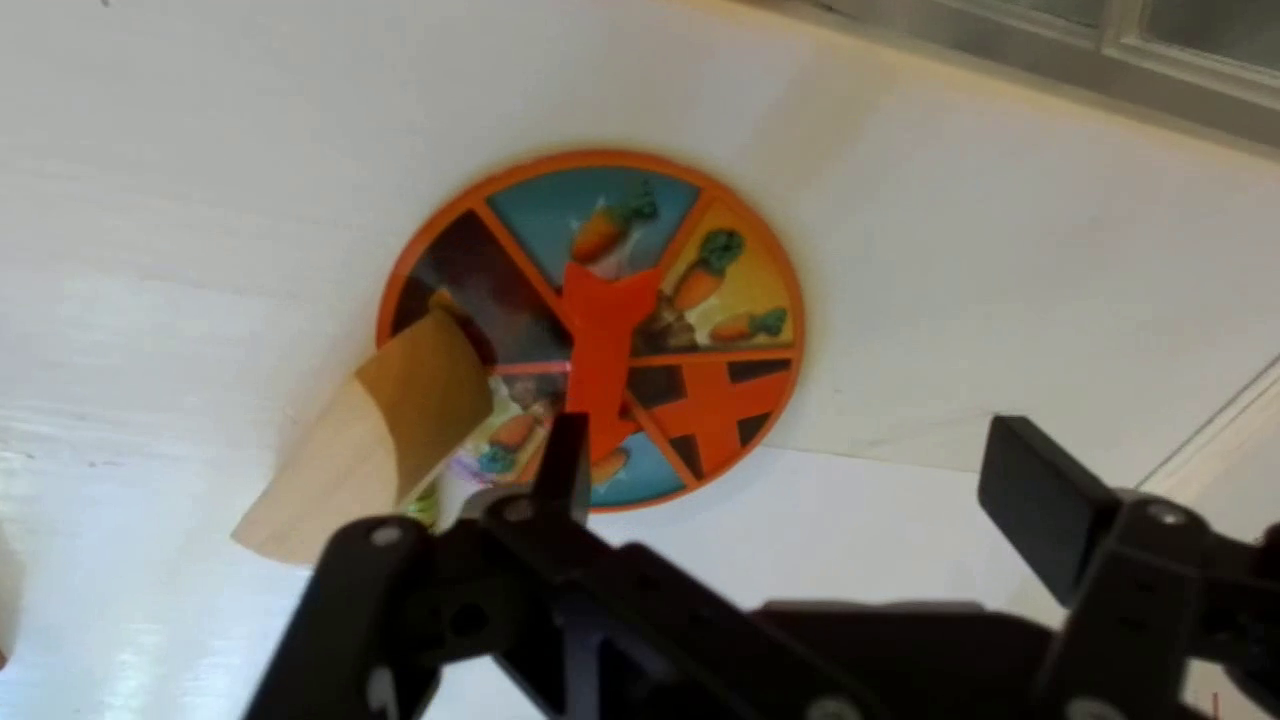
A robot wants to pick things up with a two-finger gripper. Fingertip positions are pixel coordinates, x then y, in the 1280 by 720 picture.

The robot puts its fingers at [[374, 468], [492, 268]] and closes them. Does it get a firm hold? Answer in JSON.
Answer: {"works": false, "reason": "finger_hits_object"}

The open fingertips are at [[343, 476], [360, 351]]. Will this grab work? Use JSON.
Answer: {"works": false, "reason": "too_narrow"}

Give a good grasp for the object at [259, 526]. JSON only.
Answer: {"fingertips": [[274, 362], [457, 483]]}

